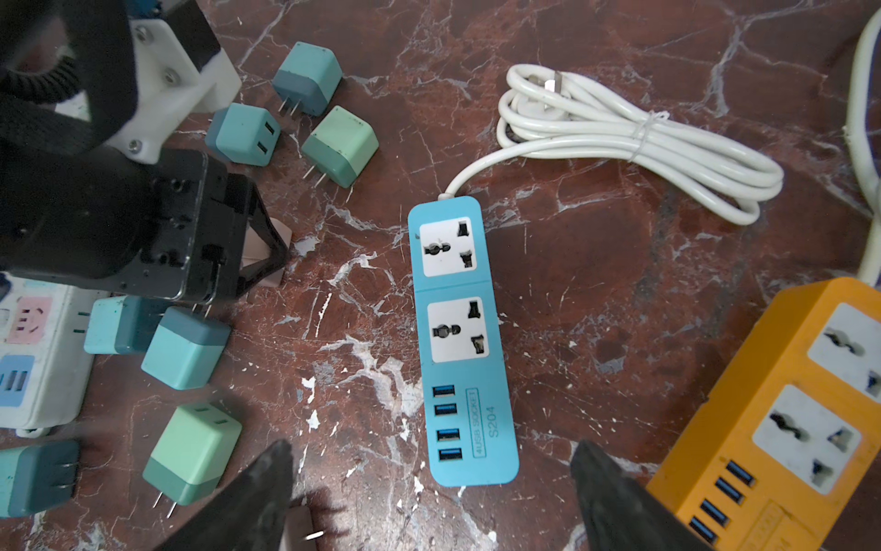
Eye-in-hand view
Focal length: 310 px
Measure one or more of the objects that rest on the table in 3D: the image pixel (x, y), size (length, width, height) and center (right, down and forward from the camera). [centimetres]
- green plug adapter: [341, 146], [5.3, 4.4, 2.7], [-7.8, -8.9, 24.8] cm

